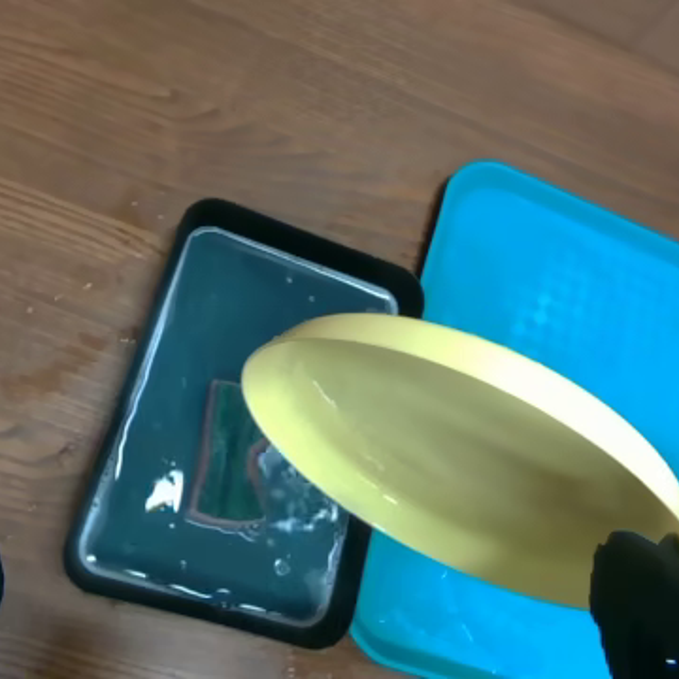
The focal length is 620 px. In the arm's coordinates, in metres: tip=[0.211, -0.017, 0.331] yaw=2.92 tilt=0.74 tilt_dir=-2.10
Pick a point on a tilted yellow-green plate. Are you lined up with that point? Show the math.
Tilted yellow-green plate: pixel (466, 463)
Spot straight below the gripper: (161, 507)
Gap right in the image: about 0.116 m
Gap up in the image: about 0.024 m
Image right, in the arm's axes = (cos(yaw), sin(yaw)) = (cos(2.92), sin(2.92)) = (-0.976, 0.220)
Image up, in the arm's axes = (-sin(yaw), cos(yaw)) = (-0.220, -0.976)
Move = gap right * image right + gap up * image up = 0.116 * (-0.976, 0.220) + 0.024 * (-0.220, -0.976) = (-0.118, 0.002) m
Goal = tip + move = (0.211, -0.017) + (-0.118, 0.002) = (0.093, -0.015) m
Length of the move = sqrt((-0.118)^2 + 0.002^2) = 0.118 m
Lined up (within 0.02 m)? 0.118 >= 0.02, so no
